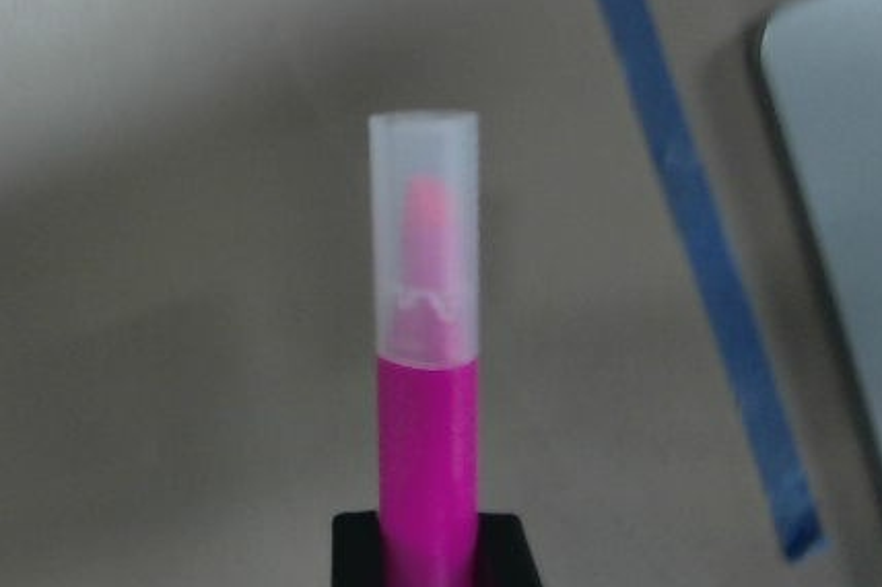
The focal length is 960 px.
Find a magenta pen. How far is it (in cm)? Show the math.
Position in the image: (421, 153)
Endpoints: (380, 416), (475, 416)
Apparent size = 475 - 380 = 95 px
Actual size ≈ 1.4 cm
Depth = focal length · actual size / apparent size = 960 · 1.4 / 95 = 14.1 cm
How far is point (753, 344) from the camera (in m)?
0.216
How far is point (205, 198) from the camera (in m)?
0.215
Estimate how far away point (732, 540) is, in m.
0.222
